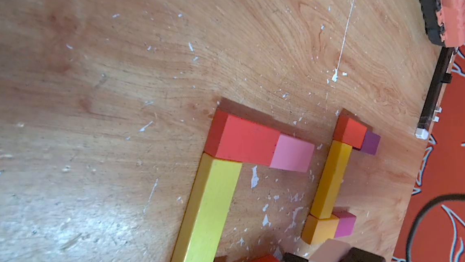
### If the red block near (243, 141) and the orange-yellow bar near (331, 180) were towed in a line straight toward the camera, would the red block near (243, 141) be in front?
yes

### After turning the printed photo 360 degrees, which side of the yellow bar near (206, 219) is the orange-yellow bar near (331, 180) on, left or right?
right

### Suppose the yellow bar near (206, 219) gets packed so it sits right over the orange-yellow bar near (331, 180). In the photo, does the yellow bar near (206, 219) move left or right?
right

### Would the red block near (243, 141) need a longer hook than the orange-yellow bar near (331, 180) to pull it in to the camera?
no

